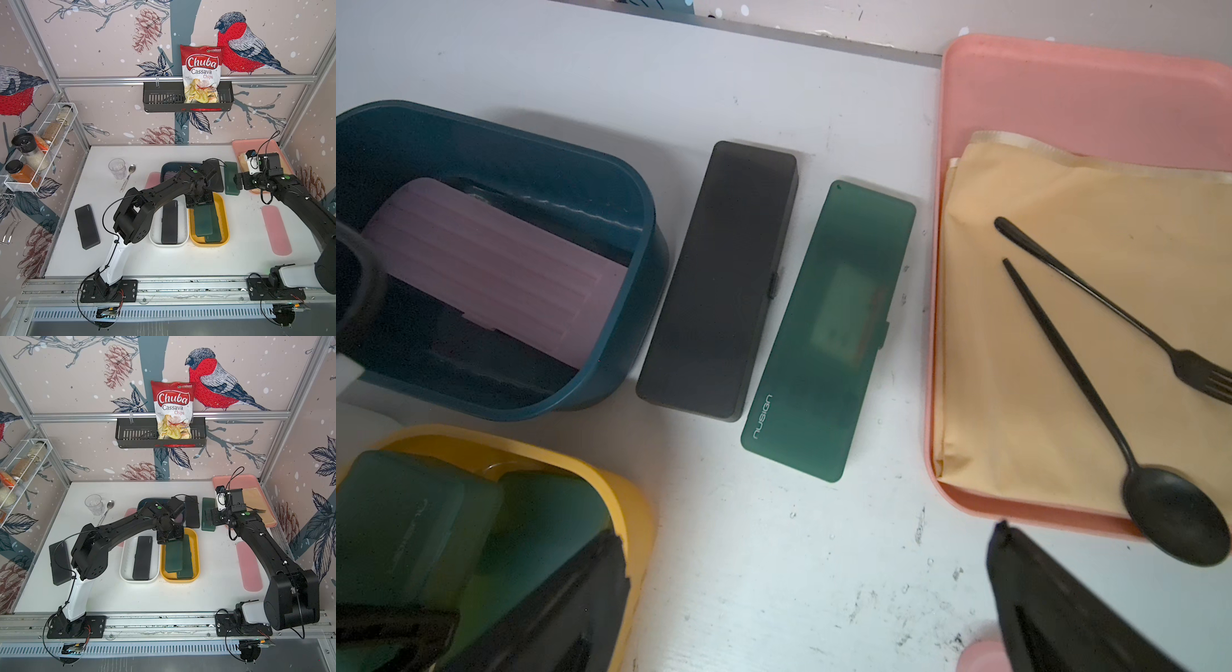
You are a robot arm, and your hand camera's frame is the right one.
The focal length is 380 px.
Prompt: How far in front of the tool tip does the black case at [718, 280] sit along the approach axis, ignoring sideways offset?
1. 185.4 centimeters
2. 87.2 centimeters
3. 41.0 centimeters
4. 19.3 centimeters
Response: 4. 19.3 centimeters

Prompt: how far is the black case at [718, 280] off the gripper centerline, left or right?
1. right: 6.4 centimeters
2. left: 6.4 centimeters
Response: 2. left: 6.4 centimeters

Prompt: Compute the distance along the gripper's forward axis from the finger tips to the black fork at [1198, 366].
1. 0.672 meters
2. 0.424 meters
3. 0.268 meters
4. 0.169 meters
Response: 4. 0.169 meters

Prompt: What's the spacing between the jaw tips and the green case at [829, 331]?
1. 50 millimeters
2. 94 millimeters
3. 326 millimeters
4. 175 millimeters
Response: 4. 175 millimeters

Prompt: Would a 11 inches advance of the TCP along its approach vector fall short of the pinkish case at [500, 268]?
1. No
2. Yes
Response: 1. No

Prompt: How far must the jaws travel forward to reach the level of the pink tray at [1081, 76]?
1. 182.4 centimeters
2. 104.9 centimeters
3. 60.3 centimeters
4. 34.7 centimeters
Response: 4. 34.7 centimeters

